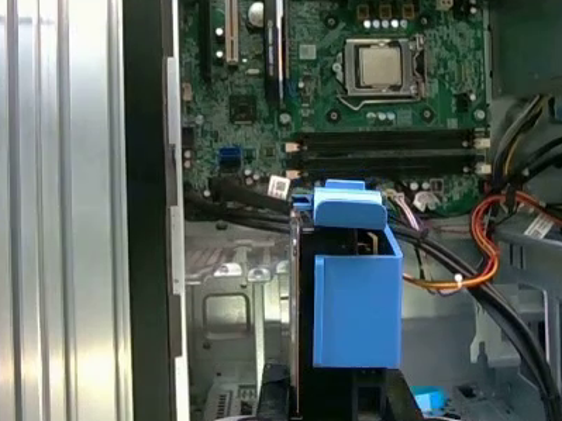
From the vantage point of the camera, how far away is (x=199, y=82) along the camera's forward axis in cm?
42.7

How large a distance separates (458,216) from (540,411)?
149mm

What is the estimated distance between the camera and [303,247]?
131 mm

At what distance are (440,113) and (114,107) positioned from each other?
0.851 feet

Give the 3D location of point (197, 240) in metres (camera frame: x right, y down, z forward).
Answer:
(-0.065, 0.023, 0.447)

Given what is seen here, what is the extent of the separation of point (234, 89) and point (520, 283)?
0.843ft

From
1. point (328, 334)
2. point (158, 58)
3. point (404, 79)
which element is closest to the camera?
point (328, 334)

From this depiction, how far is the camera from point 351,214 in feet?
0.416

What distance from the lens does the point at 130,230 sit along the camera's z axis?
27.8 centimetres

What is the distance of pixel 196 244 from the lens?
44.6cm

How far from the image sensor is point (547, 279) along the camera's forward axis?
1.178 ft

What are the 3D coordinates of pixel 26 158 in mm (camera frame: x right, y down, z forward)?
(-201, -42, 444)

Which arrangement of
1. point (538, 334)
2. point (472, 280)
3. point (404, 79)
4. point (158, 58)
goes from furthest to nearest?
point (404, 79) > point (538, 334) > point (472, 280) > point (158, 58)

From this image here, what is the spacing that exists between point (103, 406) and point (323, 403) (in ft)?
1.221

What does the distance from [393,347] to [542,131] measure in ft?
1.267

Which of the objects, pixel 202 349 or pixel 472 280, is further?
pixel 202 349

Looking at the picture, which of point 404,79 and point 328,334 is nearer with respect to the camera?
point 328,334

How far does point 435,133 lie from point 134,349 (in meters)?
0.277

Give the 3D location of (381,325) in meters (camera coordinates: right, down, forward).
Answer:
(0.022, 0.025, 0.124)

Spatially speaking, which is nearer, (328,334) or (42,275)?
(328,334)

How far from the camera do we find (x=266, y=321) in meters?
0.454

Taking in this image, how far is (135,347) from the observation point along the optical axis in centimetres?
28.2

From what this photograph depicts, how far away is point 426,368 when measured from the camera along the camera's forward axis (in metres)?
0.464
